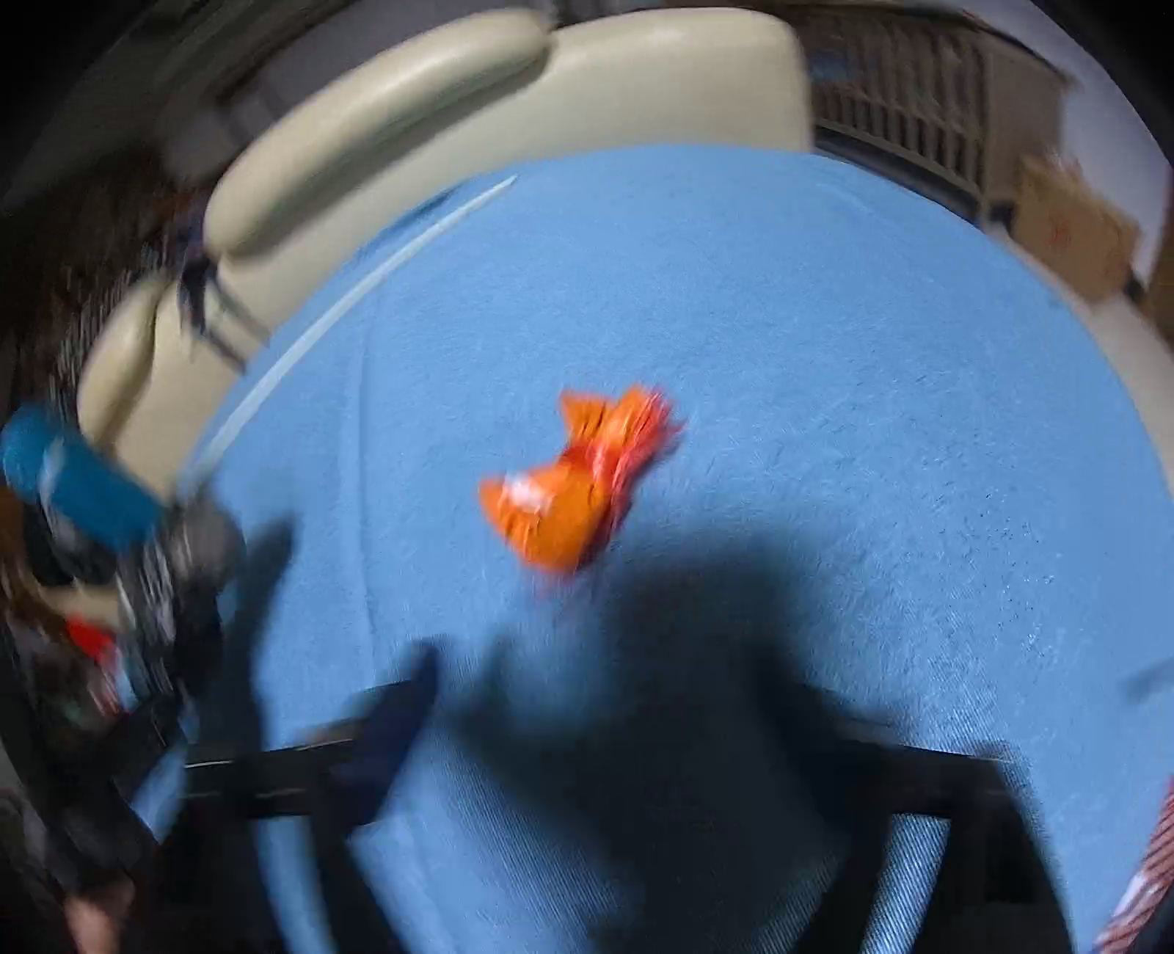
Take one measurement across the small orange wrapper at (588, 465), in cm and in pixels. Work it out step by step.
Actual size: about 7.7 cm
Edge pixels: (512, 548), (656, 392)
Size in the image = sqrt((656 - 512)^2 + (548 - 392)^2) = 212 px
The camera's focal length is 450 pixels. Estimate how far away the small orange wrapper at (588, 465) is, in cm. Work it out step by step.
Distance = focal length * actual size / size in the image = 450 * 7.7 / 212 = 16.3 cm
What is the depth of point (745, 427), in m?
0.16
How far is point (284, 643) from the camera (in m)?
0.19
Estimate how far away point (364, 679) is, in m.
0.17
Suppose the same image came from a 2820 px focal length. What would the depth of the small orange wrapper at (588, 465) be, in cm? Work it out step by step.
Distance = focal length * actual size / size in the image = 2820 * 7.7 / 212 = 102.4 cm
